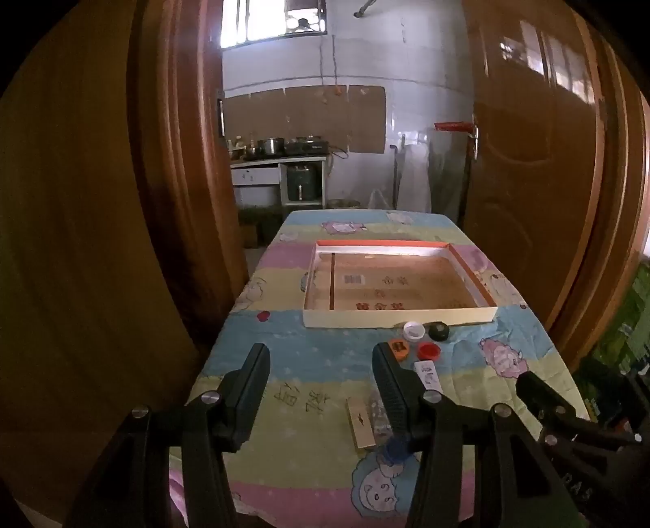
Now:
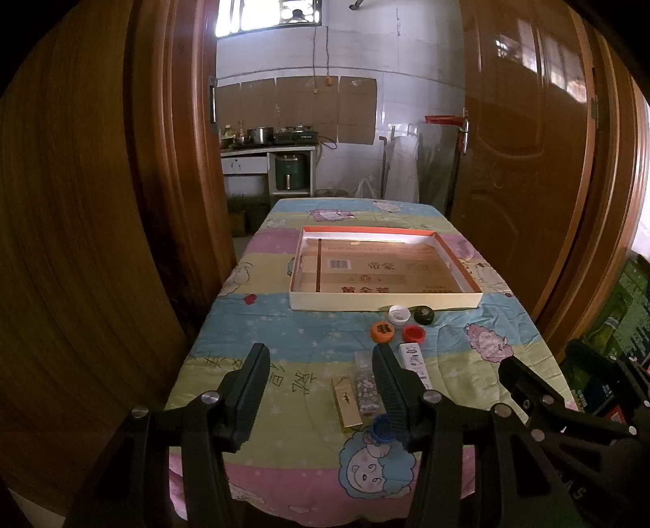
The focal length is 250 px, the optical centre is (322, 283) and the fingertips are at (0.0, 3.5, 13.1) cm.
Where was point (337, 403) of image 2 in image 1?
[351, 424]
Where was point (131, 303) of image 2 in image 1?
[141, 322]
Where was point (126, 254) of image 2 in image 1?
[135, 272]
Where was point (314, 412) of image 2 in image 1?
[327, 433]
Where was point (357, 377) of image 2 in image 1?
[371, 397]
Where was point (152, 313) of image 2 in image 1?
[163, 331]
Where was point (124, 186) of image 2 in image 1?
[130, 201]
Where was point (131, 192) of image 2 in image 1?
[138, 207]
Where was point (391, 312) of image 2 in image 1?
[405, 329]
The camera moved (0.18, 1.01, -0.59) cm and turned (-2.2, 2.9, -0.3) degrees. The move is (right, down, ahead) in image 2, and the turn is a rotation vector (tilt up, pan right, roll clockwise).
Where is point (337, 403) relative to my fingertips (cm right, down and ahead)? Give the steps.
In image 1: (351, 424)
Lens distortion: too large to triangulate
Depth ≈ 23.1 cm
Right of the camera ≈ 1.5 cm
Down from the camera ≈ 12.0 cm
From the fingertips = (right, down, depth) - fingertips = (1.5, 12.0, 23.1) - (0.0, 3.5, 13.1) = (1.5, 8.5, 10.0) cm
Would the fingertips close on that exact spot? no
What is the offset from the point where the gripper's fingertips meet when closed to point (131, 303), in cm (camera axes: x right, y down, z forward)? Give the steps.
In image 1: (141, 322)
Lens distortion: too large to triangulate
Depth ≈ 19.9 cm
Right of the camera ≈ -19.4 cm
Down from the camera ≈ 2.0 cm
From the fingertips = (right, down, depth) - fingertips = (-19.4, 2.0, 19.9) - (0.0, 3.5, 13.1) = (-19.4, -1.5, 6.8) cm
Would the fingertips close on that exact spot? no
